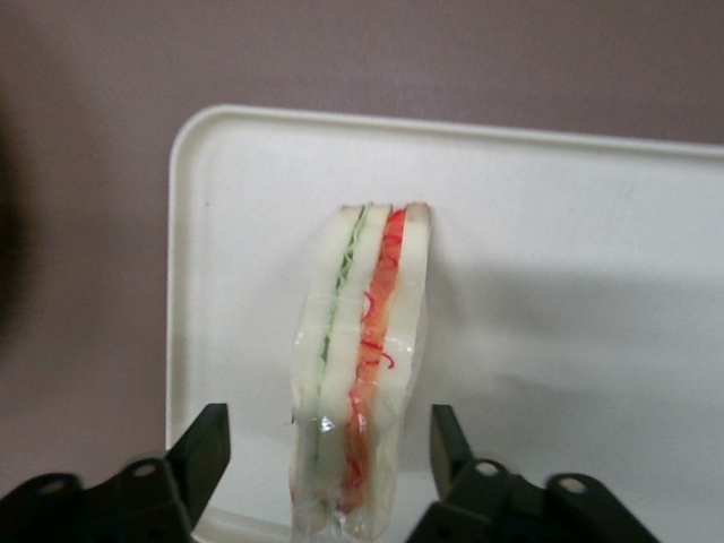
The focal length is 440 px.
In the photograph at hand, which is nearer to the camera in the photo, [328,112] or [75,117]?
[328,112]

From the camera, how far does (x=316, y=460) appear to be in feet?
0.528

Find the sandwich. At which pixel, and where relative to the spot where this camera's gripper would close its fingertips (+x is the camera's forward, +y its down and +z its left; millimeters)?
(360, 372), offset (-1, -17, -10)

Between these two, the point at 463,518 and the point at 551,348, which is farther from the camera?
the point at 551,348

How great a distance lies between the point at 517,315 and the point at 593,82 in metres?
0.115

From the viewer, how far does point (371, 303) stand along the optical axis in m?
0.180

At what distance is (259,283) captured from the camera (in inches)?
9.85

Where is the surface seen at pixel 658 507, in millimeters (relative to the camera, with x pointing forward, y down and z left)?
(229, 120, -154)

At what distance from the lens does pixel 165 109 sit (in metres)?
0.245

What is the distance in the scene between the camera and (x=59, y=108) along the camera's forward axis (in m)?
0.257

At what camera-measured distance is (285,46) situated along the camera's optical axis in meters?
0.226

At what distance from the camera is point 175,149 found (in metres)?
0.236

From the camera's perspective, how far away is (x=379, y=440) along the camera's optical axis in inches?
6.24

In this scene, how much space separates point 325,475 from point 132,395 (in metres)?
0.184

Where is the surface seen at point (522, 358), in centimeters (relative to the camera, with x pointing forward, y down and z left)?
(22.9, 4.2, -8.2)

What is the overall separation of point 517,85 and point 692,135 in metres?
0.081

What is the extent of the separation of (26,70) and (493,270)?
0.291 meters
